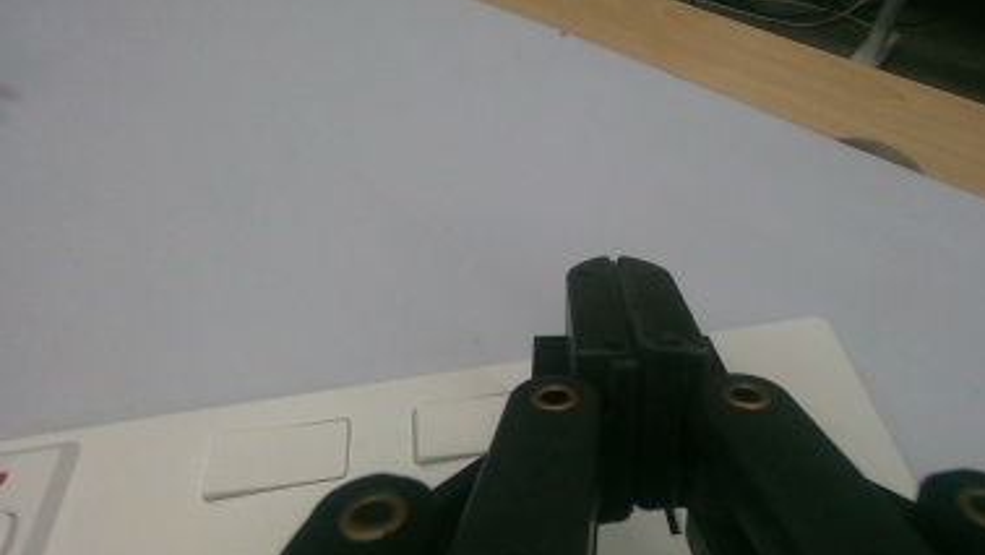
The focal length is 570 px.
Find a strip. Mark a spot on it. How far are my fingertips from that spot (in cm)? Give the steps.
Where the fingertips would meet: pixel (596, 301), depth ≈ 11.2 cm
Strip: pixel (327, 457), depth ≈ 12.7 cm
Ahead = object depth − fingertip depth = 12.7 − 11.2 = 1.5 cm
Right of the fingertips ≈ -5.9 cm
Down from the fingertips ≈ 3.6 cm
Total distance = √(ahead² + right² + down²) = √(1.5² + (-5.9)² + 3.6²) = 7.1 cm
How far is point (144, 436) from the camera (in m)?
0.13
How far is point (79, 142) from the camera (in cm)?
23.0
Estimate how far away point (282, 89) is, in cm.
25.2
